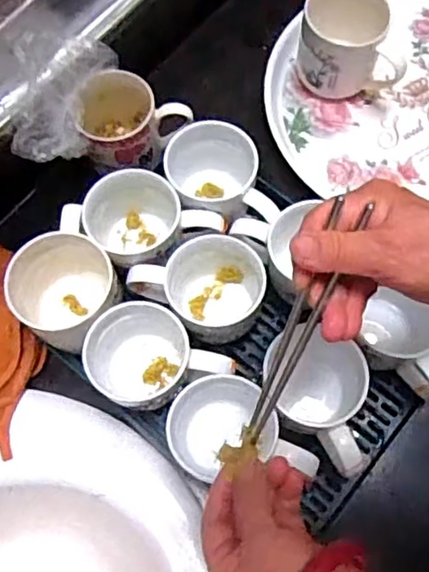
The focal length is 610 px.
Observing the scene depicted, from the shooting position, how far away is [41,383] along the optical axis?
55.4cm

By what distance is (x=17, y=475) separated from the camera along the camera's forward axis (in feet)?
1.70

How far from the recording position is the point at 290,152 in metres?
0.62

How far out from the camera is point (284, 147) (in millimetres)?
620

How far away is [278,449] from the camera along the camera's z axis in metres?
0.46

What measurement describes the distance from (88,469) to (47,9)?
1.339 feet

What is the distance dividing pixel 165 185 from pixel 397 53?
32.6 cm

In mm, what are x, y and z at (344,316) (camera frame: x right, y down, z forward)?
(77, 18, 363)

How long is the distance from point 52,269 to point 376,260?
0.32m

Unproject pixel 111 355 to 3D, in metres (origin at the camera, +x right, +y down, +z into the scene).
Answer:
(-0.088, 0.060, 0.531)

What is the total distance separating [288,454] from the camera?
1.511 ft

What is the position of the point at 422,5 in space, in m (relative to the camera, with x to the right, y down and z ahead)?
(0.233, -0.315, 0.679)

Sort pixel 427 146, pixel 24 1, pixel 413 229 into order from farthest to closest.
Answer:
1. pixel 427 146
2. pixel 24 1
3. pixel 413 229

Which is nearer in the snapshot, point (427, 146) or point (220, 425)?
point (220, 425)

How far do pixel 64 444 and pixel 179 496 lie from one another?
10.8cm

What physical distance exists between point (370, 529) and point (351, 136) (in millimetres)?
391

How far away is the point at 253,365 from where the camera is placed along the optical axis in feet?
1.81

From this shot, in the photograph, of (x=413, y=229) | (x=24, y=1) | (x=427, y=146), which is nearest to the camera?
(x=413, y=229)

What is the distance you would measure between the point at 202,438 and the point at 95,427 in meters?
0.10

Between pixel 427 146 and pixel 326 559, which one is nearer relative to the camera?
pixel 326 559

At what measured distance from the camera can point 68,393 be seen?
1.820 feet

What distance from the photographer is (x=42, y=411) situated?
0.54 meters
